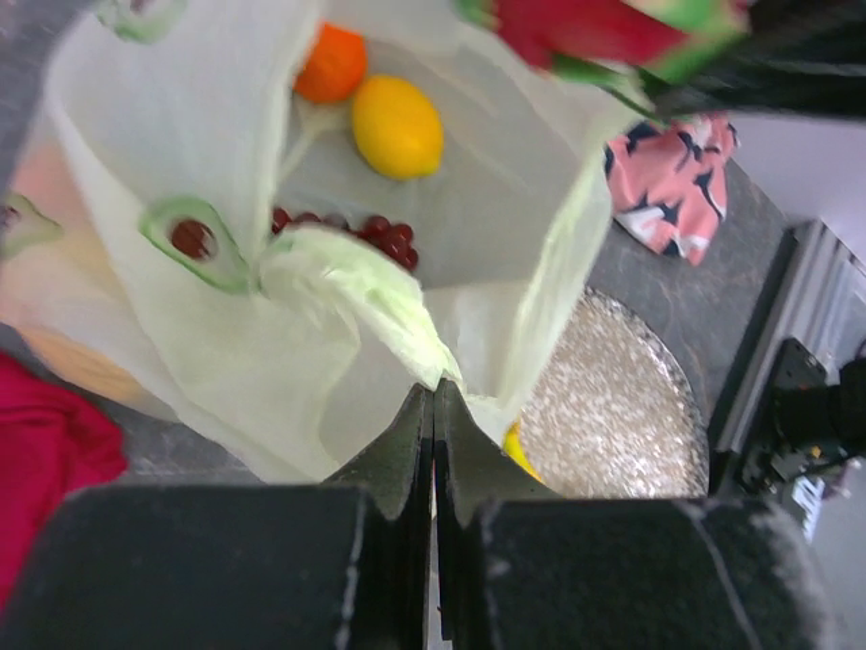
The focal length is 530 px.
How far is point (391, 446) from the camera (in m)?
0.098
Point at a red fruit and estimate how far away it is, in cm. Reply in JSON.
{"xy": [280, 220], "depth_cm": 38.7}
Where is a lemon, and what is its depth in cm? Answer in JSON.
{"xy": [398, 129], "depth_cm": 40.9}
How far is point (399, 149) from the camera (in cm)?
41.3
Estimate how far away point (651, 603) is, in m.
0.030
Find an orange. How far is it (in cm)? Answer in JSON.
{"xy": [334, 68], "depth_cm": 39.7}
